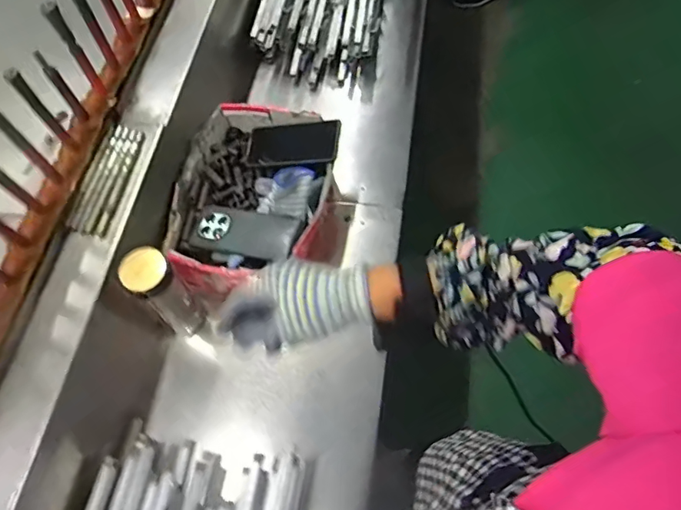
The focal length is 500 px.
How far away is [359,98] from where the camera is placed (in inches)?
38.81

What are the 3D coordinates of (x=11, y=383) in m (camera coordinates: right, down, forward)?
(-0.393, 0.154, 0.602)

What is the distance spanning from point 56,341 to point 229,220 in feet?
0.918

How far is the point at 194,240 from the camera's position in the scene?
0.751 meters

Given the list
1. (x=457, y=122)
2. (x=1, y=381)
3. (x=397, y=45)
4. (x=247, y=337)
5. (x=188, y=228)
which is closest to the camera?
(x=247, y=337)

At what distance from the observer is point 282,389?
2.420ft

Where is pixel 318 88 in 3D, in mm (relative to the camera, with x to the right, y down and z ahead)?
(-44, -332, 1006)

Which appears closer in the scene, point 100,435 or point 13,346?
point 13,346

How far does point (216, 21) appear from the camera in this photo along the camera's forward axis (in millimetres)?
946

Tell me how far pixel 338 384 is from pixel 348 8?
2.453 feet

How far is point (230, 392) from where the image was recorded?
2.470 ft

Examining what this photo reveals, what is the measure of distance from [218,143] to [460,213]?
0.951 m

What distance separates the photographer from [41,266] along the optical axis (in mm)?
641

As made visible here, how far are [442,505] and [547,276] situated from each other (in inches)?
11.57

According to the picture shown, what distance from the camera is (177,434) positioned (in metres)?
0.736

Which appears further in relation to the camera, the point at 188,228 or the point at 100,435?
the point at 188,228

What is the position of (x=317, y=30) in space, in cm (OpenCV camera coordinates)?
(-4.7, -44.8, 100.5)

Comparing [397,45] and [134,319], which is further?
[397,45]

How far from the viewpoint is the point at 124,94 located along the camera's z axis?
77.8cm

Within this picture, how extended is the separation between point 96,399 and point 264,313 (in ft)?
1.251

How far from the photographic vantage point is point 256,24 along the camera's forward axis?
101.2 centimetres

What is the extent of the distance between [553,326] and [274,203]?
476 mm

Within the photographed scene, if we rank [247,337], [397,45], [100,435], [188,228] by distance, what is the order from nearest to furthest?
[247,337] → [100,435] → [188,228] → [397,45]
